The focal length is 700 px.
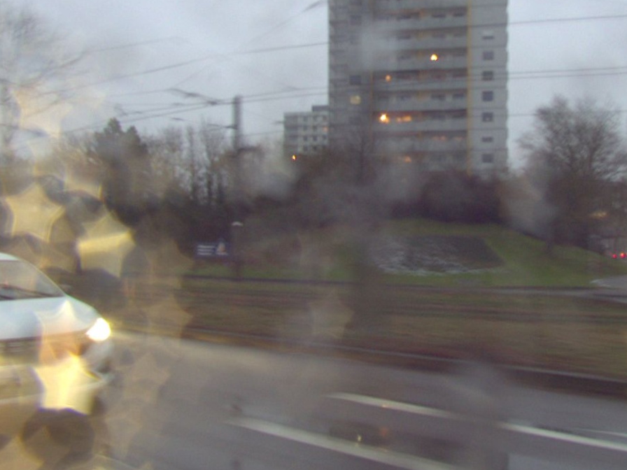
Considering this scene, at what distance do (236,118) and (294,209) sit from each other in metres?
19.6

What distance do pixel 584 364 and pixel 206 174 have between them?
53.9 m

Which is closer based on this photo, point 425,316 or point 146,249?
point 425,316

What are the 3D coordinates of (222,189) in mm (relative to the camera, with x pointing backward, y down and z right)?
(-65181, -4013, -8336)

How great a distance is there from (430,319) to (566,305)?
7021mm

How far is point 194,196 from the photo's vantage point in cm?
5995

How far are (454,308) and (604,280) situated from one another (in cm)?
3186

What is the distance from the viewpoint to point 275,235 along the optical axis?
57145 mm

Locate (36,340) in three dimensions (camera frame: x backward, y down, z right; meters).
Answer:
(-7.09, 1.01, -2.73)

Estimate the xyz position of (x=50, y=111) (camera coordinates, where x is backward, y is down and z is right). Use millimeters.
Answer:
(-19216, -3213, -7022)

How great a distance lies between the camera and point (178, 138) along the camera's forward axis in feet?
237

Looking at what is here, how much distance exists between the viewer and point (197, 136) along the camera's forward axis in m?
73.4

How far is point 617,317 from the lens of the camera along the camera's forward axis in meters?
17.1

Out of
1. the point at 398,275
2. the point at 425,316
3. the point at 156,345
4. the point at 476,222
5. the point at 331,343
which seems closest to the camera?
the point at 331,343

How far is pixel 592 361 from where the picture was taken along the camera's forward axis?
7.95m

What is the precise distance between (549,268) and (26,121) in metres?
39.0

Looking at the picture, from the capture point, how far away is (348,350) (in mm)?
9553

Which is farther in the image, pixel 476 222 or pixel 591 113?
pixel 591 113

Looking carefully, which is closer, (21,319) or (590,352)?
(21,319)

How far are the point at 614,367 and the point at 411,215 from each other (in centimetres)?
5050

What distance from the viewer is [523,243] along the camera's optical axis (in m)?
53.8

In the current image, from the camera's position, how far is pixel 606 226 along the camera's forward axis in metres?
49.0

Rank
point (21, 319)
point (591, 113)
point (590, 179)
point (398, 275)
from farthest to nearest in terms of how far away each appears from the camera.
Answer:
1. point (591, 113)
2. point (590, 179)
3. point (398, 275)
4. point (21, 319)
